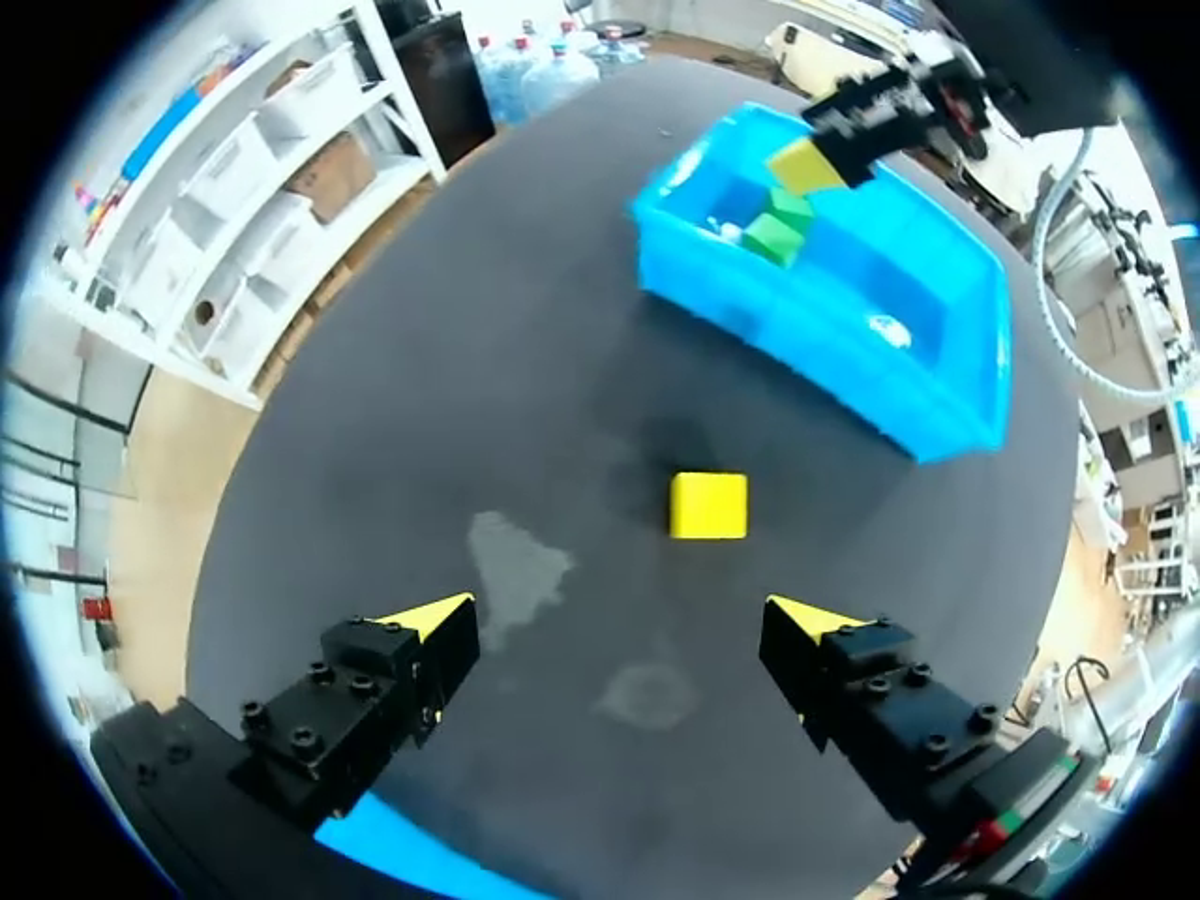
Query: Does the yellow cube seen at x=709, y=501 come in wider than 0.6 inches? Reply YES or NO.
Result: YES.
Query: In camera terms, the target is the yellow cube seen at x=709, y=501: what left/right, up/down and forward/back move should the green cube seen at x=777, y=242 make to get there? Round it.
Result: 2 inches to the left, then 6 inches down, then 1 inch back.
